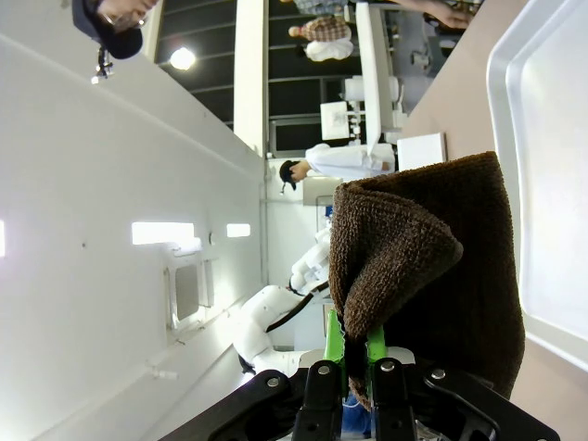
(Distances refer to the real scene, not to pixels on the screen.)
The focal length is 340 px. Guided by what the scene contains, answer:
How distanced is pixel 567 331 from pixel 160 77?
327.7 centimetres

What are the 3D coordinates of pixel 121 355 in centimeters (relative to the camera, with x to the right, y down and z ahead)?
(-121.7, 94.8, 205.1)

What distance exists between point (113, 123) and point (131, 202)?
2.017 ft

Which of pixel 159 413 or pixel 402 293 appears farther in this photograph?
pixel 159 413

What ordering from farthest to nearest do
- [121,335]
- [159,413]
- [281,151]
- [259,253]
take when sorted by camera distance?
[281,151], [259,253], [159,413], [121,335]

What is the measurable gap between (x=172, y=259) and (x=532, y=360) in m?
2.97

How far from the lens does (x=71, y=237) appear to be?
67.77 inches

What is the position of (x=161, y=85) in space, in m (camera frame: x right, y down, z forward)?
(-1.218, -1.260, 2.814)

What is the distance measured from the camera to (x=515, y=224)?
36.9 centimetres

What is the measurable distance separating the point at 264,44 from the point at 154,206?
518.6cm

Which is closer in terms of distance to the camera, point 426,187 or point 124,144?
point 426,187

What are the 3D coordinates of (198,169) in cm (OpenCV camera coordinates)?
(-106.6, -57.8, 364.1)

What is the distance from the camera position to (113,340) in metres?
2.00

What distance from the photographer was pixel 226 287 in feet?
14.00

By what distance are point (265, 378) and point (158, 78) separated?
3213 mm

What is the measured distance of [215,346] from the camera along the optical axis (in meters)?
3.70

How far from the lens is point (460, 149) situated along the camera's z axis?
1.917ft

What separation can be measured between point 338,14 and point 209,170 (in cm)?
335.2

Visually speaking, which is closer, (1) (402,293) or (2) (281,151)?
(1) (402,293)

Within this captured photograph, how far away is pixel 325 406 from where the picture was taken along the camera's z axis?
8.3cm

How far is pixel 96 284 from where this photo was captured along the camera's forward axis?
6.267 ft

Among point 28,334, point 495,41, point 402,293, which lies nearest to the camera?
point 402,293

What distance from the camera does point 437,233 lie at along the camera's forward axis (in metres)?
0.10
